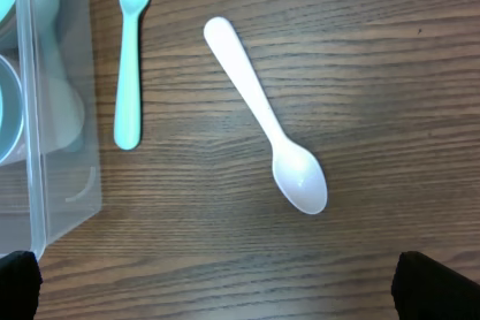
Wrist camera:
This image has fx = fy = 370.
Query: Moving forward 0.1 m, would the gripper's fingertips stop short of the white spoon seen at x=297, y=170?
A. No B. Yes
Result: B
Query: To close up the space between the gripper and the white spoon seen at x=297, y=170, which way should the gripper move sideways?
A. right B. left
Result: A
